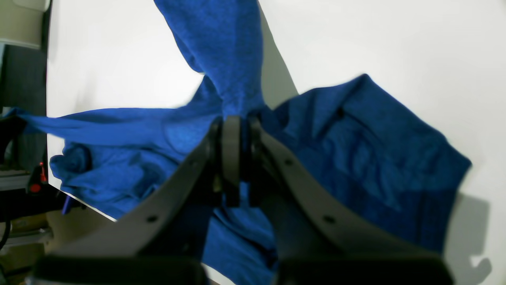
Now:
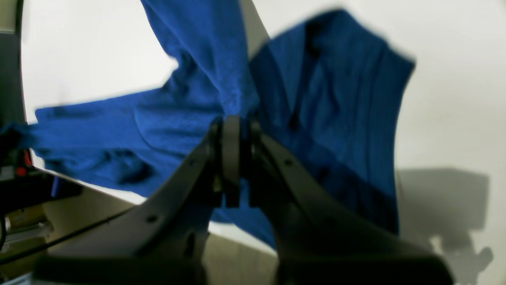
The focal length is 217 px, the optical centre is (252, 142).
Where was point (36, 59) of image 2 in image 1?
[69, 86]
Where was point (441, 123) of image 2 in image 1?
[493, 226]
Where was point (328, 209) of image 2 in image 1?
on the gripper
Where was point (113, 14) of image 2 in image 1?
[152, 59]
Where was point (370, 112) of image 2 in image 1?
[418, 205]
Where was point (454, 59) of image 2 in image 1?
out of view
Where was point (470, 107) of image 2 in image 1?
out of view
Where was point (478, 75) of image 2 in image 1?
out of view
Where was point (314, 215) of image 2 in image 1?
on the gripper
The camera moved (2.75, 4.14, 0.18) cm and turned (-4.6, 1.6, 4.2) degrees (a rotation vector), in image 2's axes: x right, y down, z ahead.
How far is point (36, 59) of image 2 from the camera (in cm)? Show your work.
Match in image 1: (69, 86)
Lens distortion: small
Without the rotation = (69, 86) rotated by (4.6, -1.6, -4.2) degrees = (50, 80)
Parallax in y = 80 − 59 = 21 px
Pixels from centre = 80 − 142 = -62 px
Depth = (focal length × move down − pixels from centre × move ahead) ÷ parallax = (217 × 4.14 − (-62) × 0.18) ÷ 21 = (898.38 − (-11.16)) ÷ 21 = 909.54 ÷ 21 = 43.3 cm
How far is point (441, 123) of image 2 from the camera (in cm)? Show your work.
Match in image 1: (493, 226)
Lens distortion: too large to triangulate
Depth ≈ 13.4 cm
